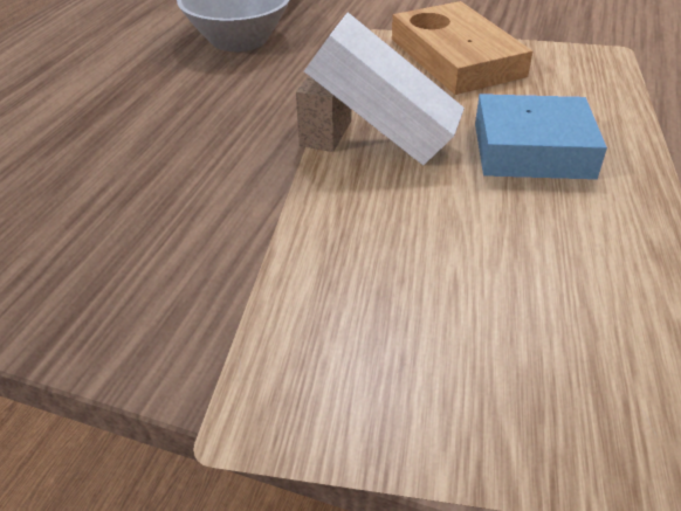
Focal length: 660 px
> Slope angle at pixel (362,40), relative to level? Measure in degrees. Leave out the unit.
34
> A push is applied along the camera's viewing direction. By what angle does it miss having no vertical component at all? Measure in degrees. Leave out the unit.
43
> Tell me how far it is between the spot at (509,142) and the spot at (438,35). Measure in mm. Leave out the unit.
198
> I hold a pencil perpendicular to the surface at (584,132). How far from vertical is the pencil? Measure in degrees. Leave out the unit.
0
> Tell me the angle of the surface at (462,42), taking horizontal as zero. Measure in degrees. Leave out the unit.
0
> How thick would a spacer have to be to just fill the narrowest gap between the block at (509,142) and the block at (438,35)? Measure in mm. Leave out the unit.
53
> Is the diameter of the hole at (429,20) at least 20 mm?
Yes.
